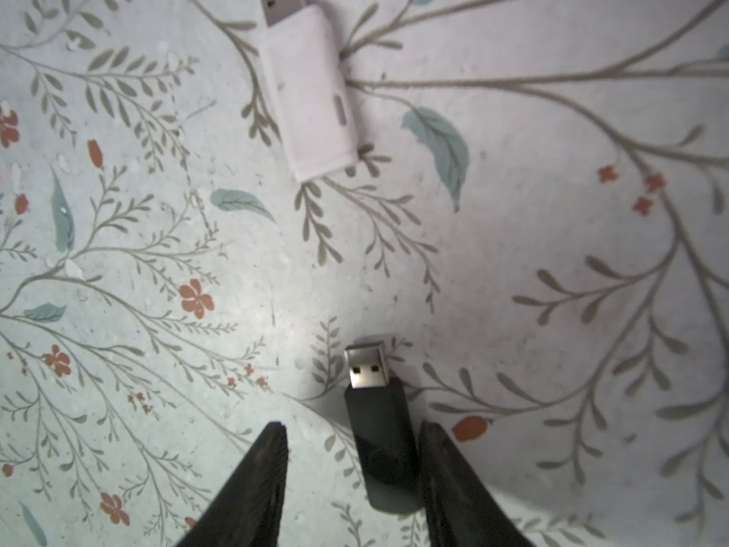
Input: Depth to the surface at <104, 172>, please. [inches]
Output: The camera is 4 inches from the surface at <104, 172>.
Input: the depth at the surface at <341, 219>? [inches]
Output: Somewhere near 4 inches.
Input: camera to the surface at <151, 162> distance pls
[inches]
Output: Approximately 4 inches.
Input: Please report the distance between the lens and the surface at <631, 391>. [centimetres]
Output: Close to 8 centimetres.
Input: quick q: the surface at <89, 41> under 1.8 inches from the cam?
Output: No.
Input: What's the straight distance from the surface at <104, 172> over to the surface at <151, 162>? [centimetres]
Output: It comes to 2 centimetres.
